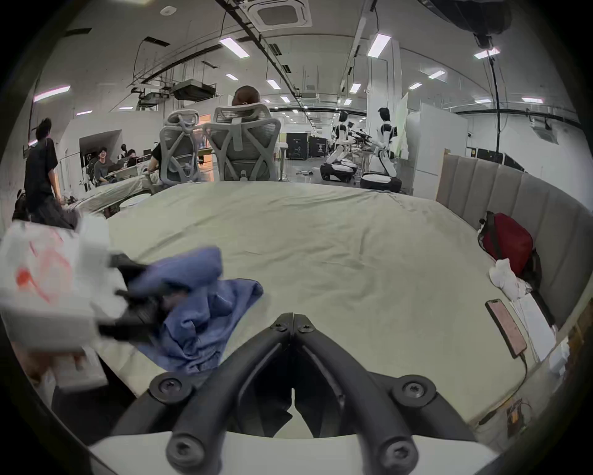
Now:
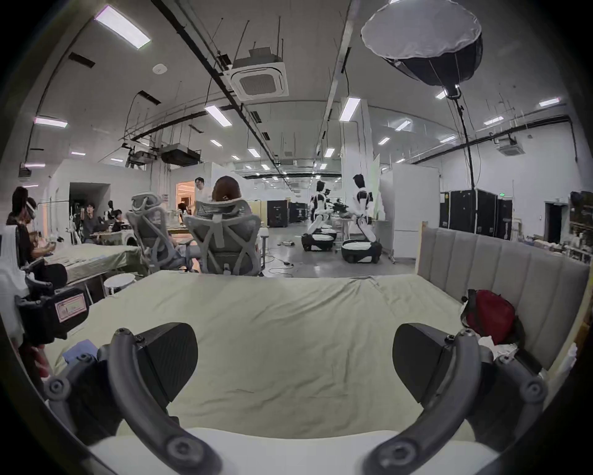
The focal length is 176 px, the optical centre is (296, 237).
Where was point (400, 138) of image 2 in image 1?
[432, 87]
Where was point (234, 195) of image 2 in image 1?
[254, 101]
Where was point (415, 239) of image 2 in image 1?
[436, 184]
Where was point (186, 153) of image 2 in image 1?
[200, 87]
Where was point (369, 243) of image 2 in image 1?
[389, 177]
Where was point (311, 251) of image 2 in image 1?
[330, 181]
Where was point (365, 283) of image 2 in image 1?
[383, 194]
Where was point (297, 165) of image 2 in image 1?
[320, 99]
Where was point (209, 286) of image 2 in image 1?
[226, 187]
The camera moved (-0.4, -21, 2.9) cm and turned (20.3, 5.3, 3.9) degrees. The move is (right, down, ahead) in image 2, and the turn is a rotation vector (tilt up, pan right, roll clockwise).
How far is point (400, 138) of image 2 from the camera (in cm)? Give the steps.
Match in image 1: (432, 87)
Lens distortion: too large to triangulate
Depth by eye ≈ 633.2 cm
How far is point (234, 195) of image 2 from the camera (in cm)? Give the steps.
Match in image 1: (254, 101)
Lens distortion: too large to triangulate
Depth by eye ≈ 105.2 cm
